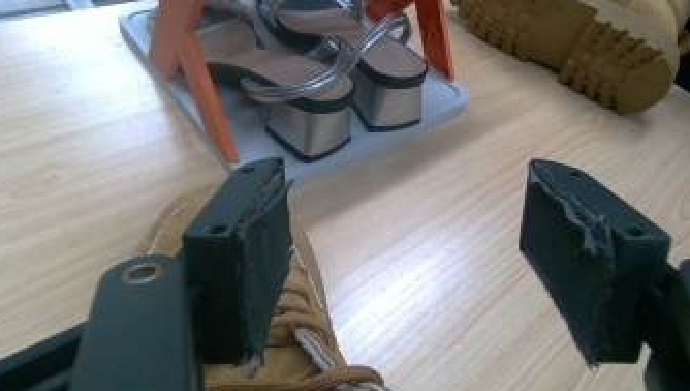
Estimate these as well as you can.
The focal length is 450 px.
Which one is closer to the lens, the surface at (x=455, y=189) or the surface at (x=17, y=336), in this image?
Answer:
The surface at (x=17, y=336).
For the surface at (x=513, y=205) and the surface at (x=127, y=280), how much farther from the camera is the first?
Answer:
Approx. 0.280 m.
Find the distance between the surface at (x=480, y=102) and the camera.
Answer:
Approx. 0.442 m.
How far from the surface at (x=29, y=195) is the surface at (x=455, y=189)?
Answer:
Approx. 0.295 m.
what is distance of the surface at (x=29, y=195) to the camera
Answer:
Approx. 0.299 m.
Measure the surface at (x=513, y=205) to the surface at (x=228, y=112), straight line.
Answer:
Approx. 0.240 m.
